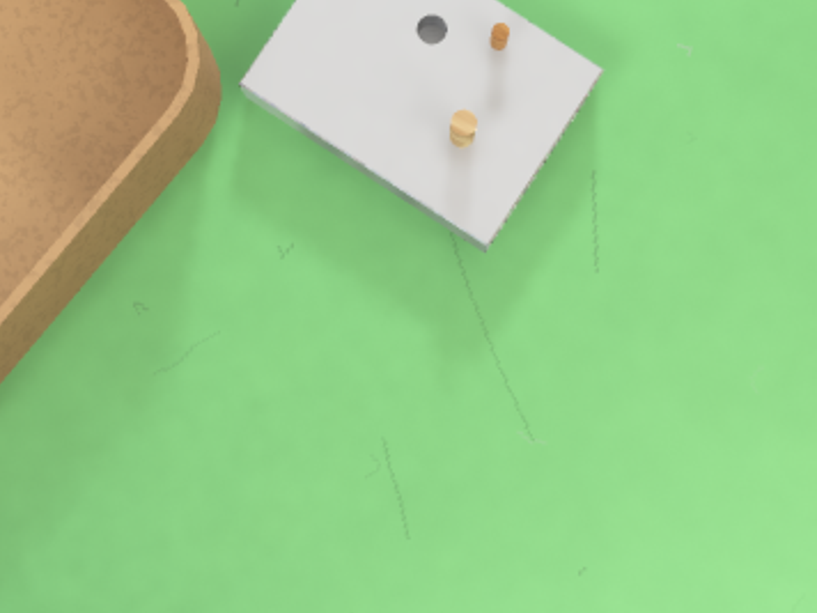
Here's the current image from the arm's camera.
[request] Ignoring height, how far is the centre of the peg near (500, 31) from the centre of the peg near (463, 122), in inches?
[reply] Approximately 1.0 in
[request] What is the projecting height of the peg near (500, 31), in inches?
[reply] Approximately 0.3 in
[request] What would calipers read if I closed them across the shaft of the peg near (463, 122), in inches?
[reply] Approximately 0.2 in
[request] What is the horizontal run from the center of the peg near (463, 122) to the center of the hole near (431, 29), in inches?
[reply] Approximately 1.0 in
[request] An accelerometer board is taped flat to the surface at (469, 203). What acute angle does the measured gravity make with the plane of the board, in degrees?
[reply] Approximately 90°
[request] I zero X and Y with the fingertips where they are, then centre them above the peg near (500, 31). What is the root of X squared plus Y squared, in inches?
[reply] Approximately 4.6 in
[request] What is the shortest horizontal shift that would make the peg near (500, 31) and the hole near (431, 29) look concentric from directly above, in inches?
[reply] Approximately 0.6 in
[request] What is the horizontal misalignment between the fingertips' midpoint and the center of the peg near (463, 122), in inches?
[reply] Approximately 3.7 in
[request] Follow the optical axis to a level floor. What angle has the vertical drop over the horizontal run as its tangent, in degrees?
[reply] Approximately 85°
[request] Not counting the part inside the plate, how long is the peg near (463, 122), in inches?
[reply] Approximately 0.5 in
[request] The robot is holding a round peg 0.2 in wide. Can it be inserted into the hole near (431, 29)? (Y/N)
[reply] Y
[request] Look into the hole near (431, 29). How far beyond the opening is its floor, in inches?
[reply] Approximately 0.3 in
